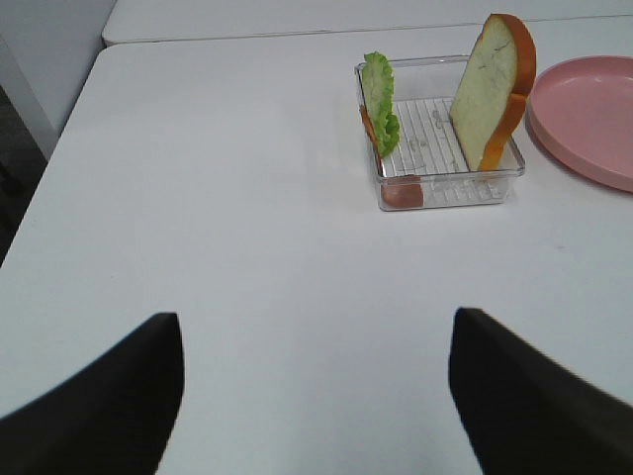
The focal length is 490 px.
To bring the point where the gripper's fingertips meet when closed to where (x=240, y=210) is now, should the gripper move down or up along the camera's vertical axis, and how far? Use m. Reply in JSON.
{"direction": "up", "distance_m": 0.037}

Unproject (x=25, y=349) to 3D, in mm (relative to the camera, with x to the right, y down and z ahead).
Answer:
(-228, 105, 388)

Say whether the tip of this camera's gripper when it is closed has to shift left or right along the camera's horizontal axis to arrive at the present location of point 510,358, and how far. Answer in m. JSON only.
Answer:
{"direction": "right", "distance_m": 0.037}

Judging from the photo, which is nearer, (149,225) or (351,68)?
(149,225)

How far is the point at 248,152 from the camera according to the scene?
1.744 feet

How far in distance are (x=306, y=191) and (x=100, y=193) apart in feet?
0.69

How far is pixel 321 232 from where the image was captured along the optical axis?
0.46 meters

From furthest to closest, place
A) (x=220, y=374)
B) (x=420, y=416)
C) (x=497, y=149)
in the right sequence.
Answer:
1. (x=497, y=149)
2. (x=220, y=374)
3. (x=420, y=416)

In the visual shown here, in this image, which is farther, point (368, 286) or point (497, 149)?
point (497, 149)

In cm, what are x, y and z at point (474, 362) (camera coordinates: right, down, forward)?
(3.4, 3.2, 10.6)

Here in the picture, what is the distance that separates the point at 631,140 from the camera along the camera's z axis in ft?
1.70

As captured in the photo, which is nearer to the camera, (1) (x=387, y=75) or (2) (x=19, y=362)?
(2) (x=19, y=362)

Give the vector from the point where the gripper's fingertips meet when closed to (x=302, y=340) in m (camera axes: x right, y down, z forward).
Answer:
(-0.010, 0.067, 0.264)

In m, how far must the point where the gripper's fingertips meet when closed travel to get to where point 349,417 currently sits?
0.25

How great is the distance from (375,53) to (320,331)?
28.4 centimetres

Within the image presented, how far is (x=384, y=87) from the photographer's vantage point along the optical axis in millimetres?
480

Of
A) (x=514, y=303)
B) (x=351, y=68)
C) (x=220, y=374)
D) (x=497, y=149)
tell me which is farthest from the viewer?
(x=351, y=68)

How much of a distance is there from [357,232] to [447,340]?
0.419ft

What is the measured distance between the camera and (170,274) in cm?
43.0

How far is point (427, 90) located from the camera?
0.58 meters

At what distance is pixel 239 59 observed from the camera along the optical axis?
2.146 feet

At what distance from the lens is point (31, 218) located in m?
0.48

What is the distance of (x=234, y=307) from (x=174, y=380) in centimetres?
29.9

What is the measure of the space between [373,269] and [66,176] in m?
0.34

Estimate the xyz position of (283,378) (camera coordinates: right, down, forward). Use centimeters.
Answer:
(-2.4, 12.2, 36.6)

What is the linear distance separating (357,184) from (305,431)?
24.5 centimetres

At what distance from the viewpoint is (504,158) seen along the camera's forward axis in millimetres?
468
